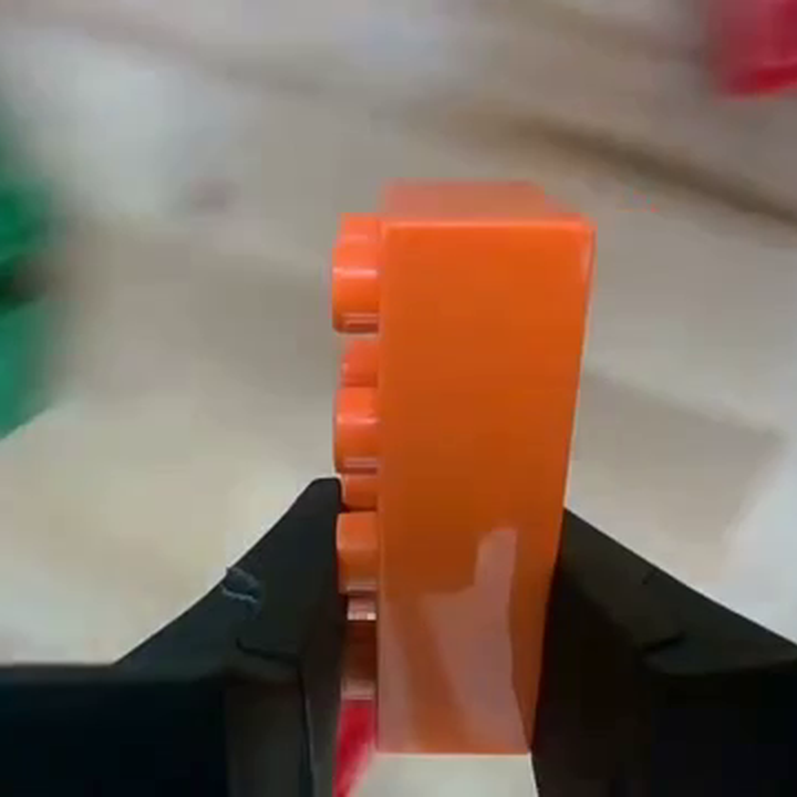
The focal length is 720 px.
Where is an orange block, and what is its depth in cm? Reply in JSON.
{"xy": [463, 268], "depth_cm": 6.6}
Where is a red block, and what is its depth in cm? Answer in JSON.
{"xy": [793, 43], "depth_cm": 10.8}
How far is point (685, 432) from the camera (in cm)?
14.6
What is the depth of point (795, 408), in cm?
13.9
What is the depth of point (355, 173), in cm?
13.9
